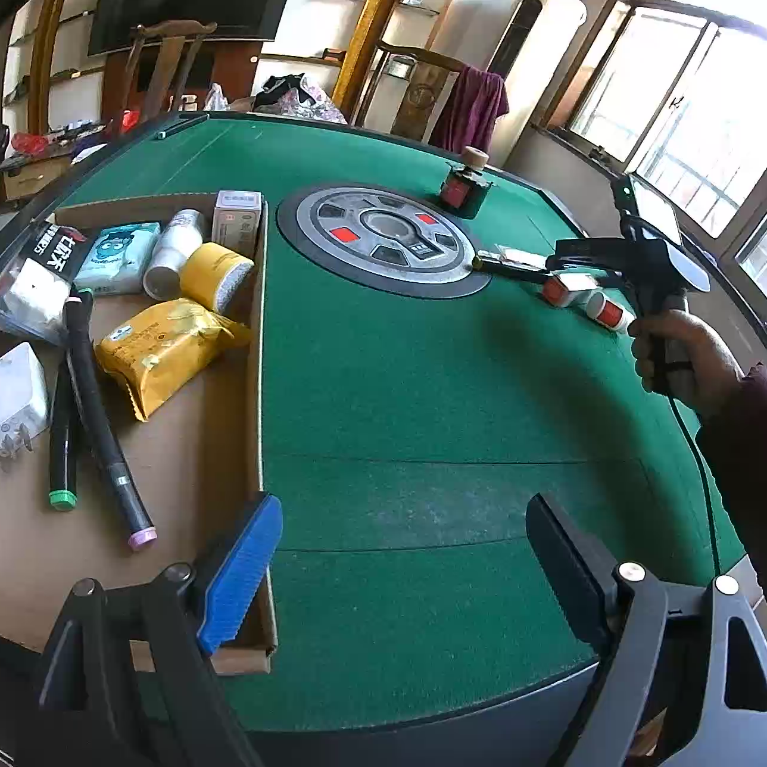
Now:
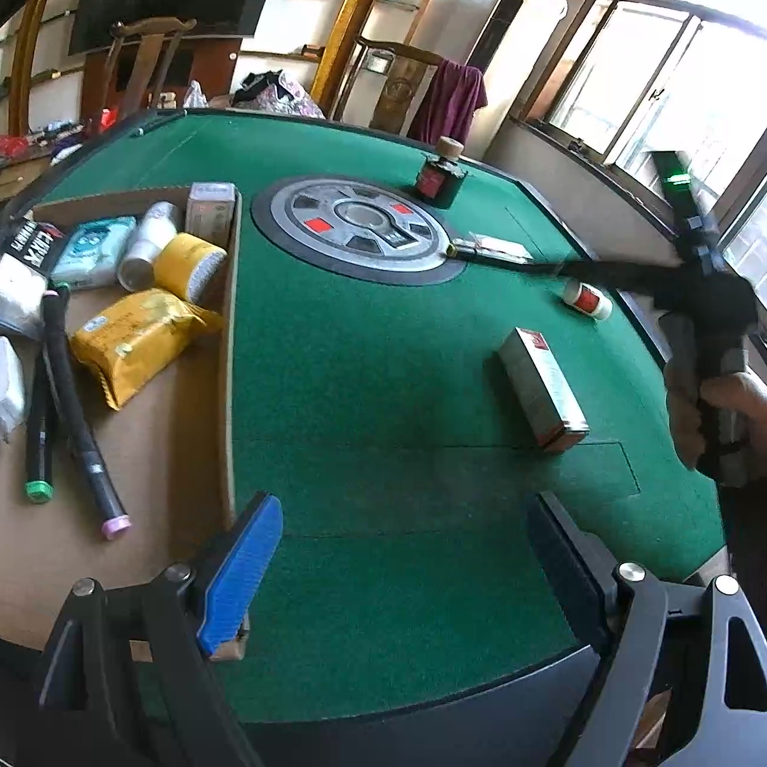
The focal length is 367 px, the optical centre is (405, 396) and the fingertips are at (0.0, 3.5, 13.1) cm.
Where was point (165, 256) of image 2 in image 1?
[191, 266]
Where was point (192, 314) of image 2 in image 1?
[220, 326]
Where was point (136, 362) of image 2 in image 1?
[163, 374]
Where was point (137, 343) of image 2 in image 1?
[164, 355]
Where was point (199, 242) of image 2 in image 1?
[226, 251]
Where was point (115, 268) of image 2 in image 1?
[140, 275]
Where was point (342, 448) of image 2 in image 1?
[366, 463]
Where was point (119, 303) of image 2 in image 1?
[145, 312]
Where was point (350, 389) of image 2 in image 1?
[377, 403]
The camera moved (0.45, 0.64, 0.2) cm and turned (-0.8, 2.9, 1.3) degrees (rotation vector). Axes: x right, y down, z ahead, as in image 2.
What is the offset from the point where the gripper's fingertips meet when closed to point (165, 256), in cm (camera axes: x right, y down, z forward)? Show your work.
Same point in image 1: (191, 266)
Lens distortion: too large to triangulate
Depth ≈ 17.1 cm
Right of the camera ≈ -14.1 cm
Down from the camera ≈ -8.2 cm
Offset = (right, down, depth) − fingertips = (-14.1, -8.2, 17.1) − (0.0, 3.5, 13.1) = (-14.1, -11.7, 4.0) cm
Between the fingers? no
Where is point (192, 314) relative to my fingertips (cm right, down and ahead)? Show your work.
Same point in image 1: (220, 326)
Lens distortion: too large to triangulate
Depth ≈ 16.6 cm
Right of the camera ≈ -11.2 cm
Down from the camera ≈ -4.3 cm
Offset = (right, down, depth) − fingertips = (-11.2, -4.3, 16.6) − (0.0, 3.5, 13.1) = (-11.2, -7.8, 3.5) cm
Between the fingers? no
